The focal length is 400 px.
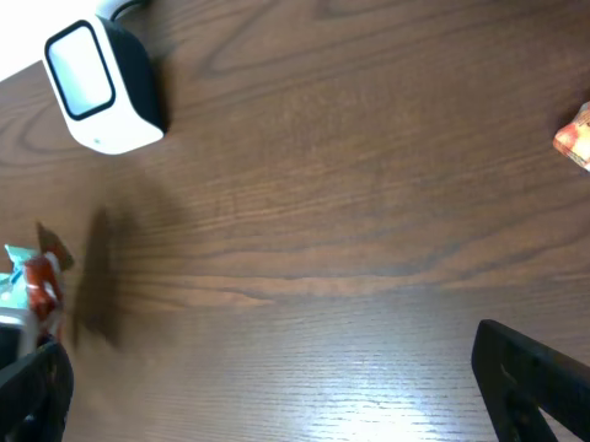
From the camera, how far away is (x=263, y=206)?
378 millimetres

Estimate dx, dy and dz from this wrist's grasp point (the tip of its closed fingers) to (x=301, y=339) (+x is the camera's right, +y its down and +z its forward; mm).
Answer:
(14, 72, 266)

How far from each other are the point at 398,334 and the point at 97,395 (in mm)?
360

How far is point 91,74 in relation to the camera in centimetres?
36.9

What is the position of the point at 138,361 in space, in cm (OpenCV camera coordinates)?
(-17.5, 15.7, 43.1)

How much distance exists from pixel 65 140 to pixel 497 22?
0.479 m

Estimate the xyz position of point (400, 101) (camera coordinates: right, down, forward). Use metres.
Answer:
(0.085, -0.098, 0.334)

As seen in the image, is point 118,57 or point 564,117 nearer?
point 564,117

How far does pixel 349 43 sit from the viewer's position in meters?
0.350

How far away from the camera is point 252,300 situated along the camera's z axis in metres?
0.380

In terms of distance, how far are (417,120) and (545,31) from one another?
102mm

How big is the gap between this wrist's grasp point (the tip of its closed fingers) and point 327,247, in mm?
262

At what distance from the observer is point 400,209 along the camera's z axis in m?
0.332

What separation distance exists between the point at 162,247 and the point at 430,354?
0.913 ft

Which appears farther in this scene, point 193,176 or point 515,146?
point 193,176

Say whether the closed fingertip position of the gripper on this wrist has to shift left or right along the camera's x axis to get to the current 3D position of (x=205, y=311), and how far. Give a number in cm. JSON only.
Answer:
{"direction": "left", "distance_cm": 8.2}

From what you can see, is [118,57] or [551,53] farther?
[118,57]

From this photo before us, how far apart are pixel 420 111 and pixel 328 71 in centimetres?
8.8

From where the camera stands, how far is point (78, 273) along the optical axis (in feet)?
1.542

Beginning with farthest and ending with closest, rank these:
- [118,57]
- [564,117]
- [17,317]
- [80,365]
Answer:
[80,365] > [118,57] > [17,317] > [564,117]

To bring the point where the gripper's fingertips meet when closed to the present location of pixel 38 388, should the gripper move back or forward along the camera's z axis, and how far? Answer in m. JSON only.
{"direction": "back", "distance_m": 0.020}

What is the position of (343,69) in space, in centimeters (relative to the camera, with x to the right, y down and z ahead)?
(4.2, -13.2, 35.2)

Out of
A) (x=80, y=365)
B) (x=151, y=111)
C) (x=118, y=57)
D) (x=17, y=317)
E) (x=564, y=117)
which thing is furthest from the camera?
(x=80, y=365)

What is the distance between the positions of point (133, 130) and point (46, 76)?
0.222 m

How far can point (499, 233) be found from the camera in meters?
0.306

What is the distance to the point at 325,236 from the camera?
355mm

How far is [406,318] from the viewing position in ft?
1.077
